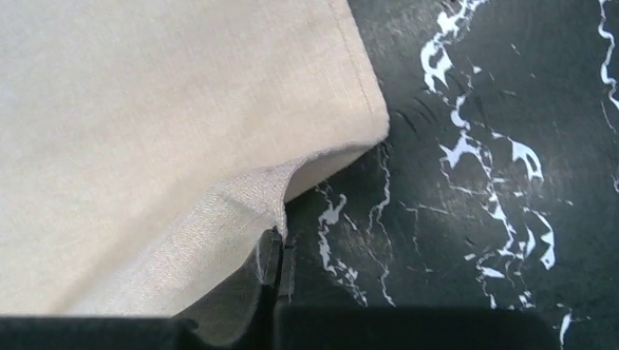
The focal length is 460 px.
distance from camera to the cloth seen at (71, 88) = 0.287 metres
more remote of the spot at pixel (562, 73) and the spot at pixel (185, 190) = the spot at pixel (185, 190)
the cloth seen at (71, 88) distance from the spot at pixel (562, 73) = 0.289 metres
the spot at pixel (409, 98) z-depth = 0.262 metres
